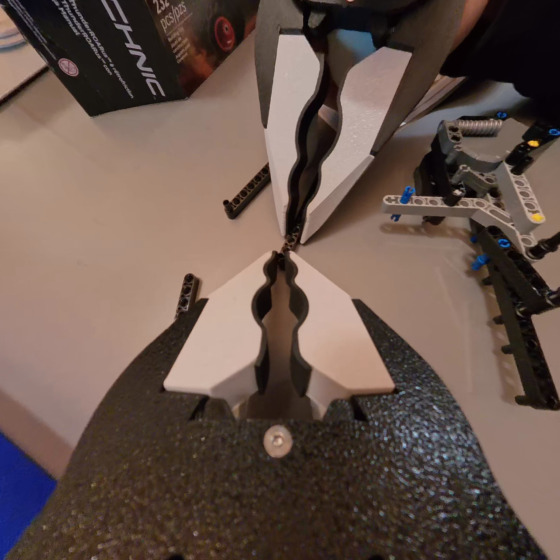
**Question:** From where this photo was taken, how far away is the short black beam at (188, 290)? Answer in a sentence.
**Answer:** The range from the camera to the short black beam at (188, 290) is 15.5 cm.

**Question:** Depth of the spot at pixel (246, 220) from the viewer? Answer in a sentence.
**Answer:** The distance between the lens and the spot at pixel (246, 220) is 17.3 cm.

**Question:** Please tell me whether the black set box at (121, 54) or the spot at pixel (93, 104) is farther from the camera. Answer in a sentence.
**Answer:** Of the two, the black set box at (121, 54) and the spot at pixel (93, 104), the farther is the spot at pixel (93, 104).

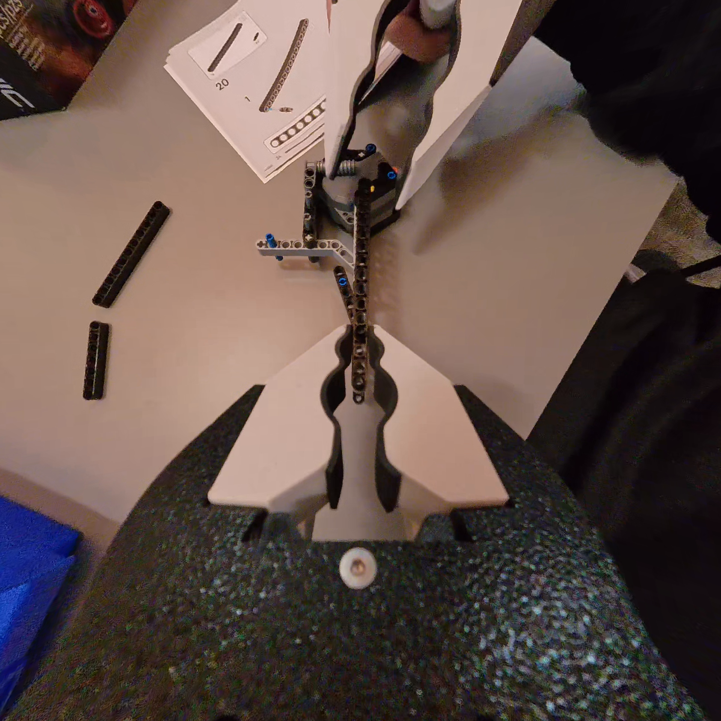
**Question:** From where this photo was taken, how far away is the spot at pixel (229, 386)? Answer in a sentence.
**Answer:** The range from the camera to the spot at pixel (229, 386) is 21.7 cm.

**Question:** Depth of the light grey angled beam at (300, 246) from the viewer? Answer in a sentence.
**Answer:** The distance between the lens and the light grey angled beam at (300, 246) is 20.0 cm.

**Question:** Please tell me whether the grey table at (195, 351) or the spot at pixel (468, 698) is farther from the camera. Answer in a sentence.
**Answer:** Of the two, the grey table at (195, 351) and the spot at pixel (468, 698), the farther is the grey table at (195, 351).

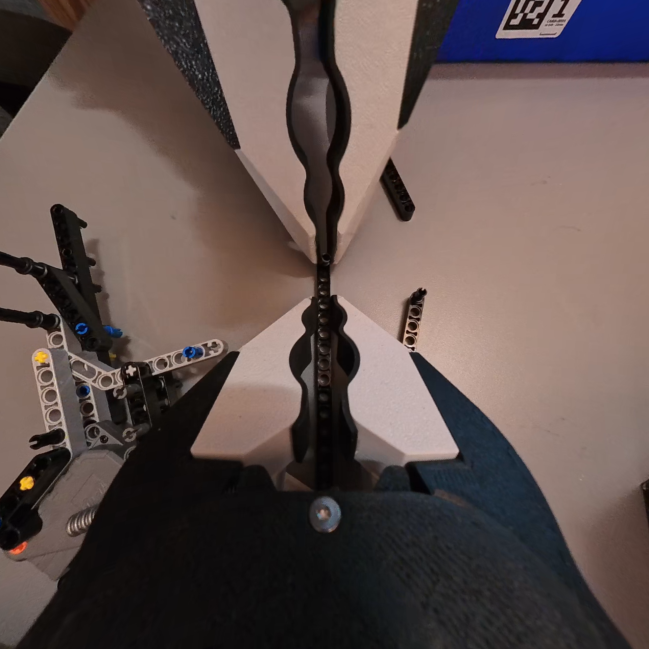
**Question:** From where this photo was taken, how far away is the long black holed beam at (323, 351)? Answer in a sentence.
**Answer:** The range from the camera to the long black holed beam at (323, 351) is 14.6 cm.

**Question:** Depth of the spot at pixel (422, 234) from the viewer? Answer in a sentence.
**Answer:** The distance between the lens and the spot at pixel (422, 234) is 16.4 cm.

**Question:** Please tell me whether the spot at pixel (480, 104) or the spot at pixel (14, 379) is farther from the camera. Answer in a sentence.
**Answer:** Of the two, the spot at pixel (480, 104) and the spot at pixel (14, 379), the farther is the spot at pixel (480, 104).

